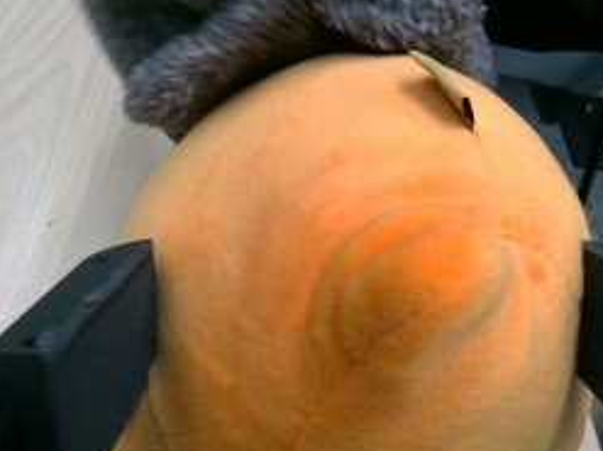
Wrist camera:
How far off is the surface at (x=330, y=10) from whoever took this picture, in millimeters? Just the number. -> 115
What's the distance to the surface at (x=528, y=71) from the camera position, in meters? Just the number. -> 1.444
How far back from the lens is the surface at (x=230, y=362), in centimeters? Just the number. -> 8.4
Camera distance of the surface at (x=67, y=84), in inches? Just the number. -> 10.9
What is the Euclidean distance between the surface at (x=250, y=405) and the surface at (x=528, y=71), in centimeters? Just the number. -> 156.9
